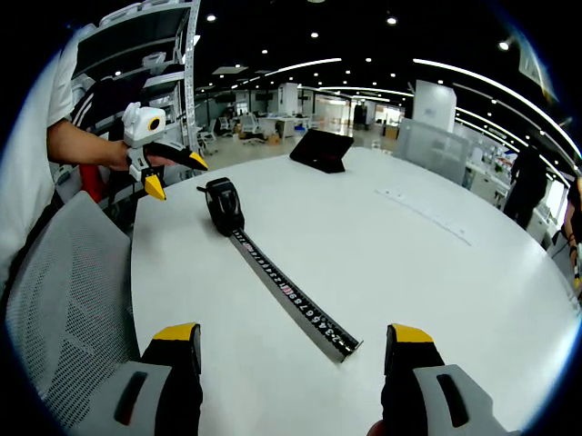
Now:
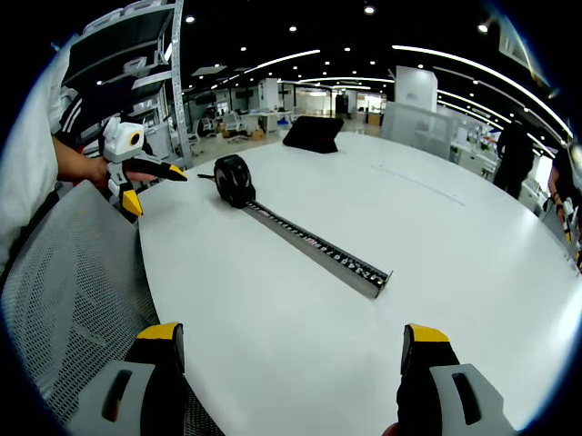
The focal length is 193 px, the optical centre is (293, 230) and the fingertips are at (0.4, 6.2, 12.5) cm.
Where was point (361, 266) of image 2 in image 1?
[333, 327]
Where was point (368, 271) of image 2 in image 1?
[339, 334]
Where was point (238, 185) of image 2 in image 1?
[225, 213]
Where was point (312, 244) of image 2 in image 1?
[287, 294]
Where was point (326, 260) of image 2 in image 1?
[297, 314]
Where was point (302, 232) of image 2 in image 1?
[281, 276]
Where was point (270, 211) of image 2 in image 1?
[254, 244]
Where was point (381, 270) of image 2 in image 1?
[352, 336]
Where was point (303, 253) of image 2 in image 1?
[277, 301]
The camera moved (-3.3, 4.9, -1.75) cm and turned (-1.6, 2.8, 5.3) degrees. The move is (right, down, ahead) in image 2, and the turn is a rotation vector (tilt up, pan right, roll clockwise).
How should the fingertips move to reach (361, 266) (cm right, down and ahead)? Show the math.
In image 1: (333, 327)
Lens distortion: too large to triangulate
Estimated depth ≈ 19.2 cm
Right of the camera ≈ 7.2 cm
Down from the camera ≈ 3.8 cm
From the fingertips = (right, down, depth) - fingertips = (7.2, 3.8, 19.2) - (0.4, 6.2, 12.5) = (6.8, -2.4, 6.7) cm
Between the fingers? no
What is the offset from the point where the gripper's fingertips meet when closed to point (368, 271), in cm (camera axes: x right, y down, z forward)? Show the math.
In image 1: (339, 334)
Lens distortion: too large to triangulate
Estimated depth ≈ 18.5 cm
Right of the camera ≈ 7.8 cm
Down from the camera ≈ 4.2 cm
From the fingertips = (right, down, depth) - fingertips = (7.8, 4.2, 18.5) - (0.4, 6.2, 12.5) = (7.4, -2.0, 6.0) cm
Between the fingers? no
